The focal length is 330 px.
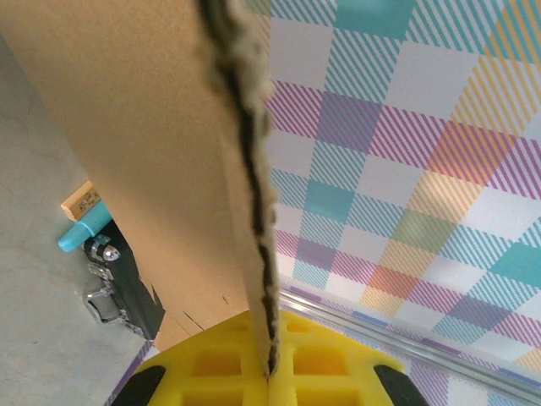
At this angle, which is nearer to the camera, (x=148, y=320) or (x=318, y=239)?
(x=148, y=320)

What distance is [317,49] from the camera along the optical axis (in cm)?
45.0

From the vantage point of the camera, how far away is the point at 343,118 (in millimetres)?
505

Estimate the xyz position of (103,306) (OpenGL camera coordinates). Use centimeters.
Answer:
(-27.1, -17.1, -55.1)

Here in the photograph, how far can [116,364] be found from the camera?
0.67 m

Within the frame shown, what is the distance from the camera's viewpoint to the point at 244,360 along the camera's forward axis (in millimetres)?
66

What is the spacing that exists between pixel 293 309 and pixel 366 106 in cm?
61.2

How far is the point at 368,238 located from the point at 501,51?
37.8 centimetres

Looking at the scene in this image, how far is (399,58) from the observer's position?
0.42 meters

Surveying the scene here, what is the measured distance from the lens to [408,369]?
85.9 centimetres

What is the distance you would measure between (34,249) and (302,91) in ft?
1.38

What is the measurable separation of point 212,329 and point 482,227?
584mm

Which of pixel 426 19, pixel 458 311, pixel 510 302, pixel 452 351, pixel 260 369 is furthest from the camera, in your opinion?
pixel 452 351

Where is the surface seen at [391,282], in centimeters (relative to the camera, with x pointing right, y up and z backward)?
(27.4, -16.9, -71.8)

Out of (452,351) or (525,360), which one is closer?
(525,360)

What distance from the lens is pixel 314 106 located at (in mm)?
511

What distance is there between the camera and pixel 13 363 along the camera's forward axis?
16.95 inches
